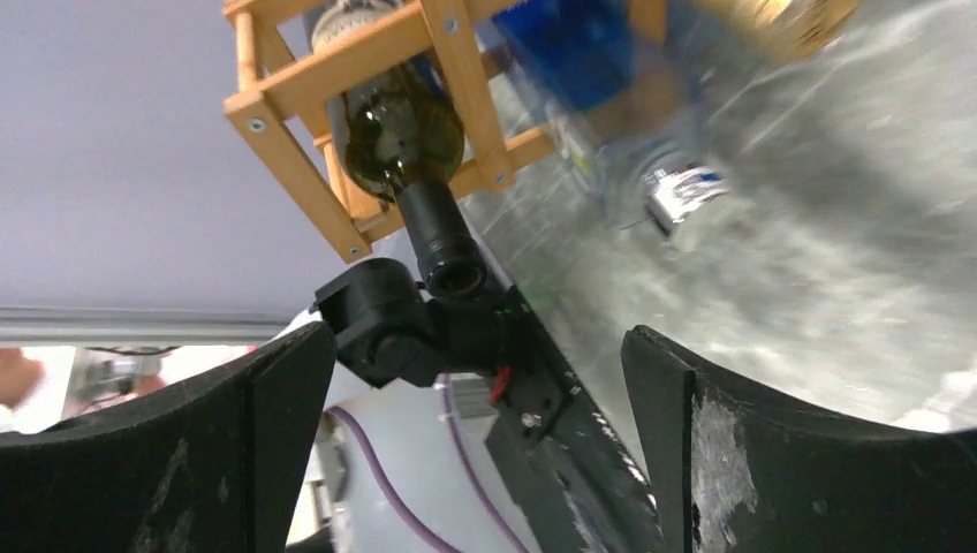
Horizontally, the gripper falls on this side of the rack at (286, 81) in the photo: right
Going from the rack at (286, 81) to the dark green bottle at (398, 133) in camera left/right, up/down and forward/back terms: 4.8 cm to the right, 1.7 cm down and 3.1 cm forward.
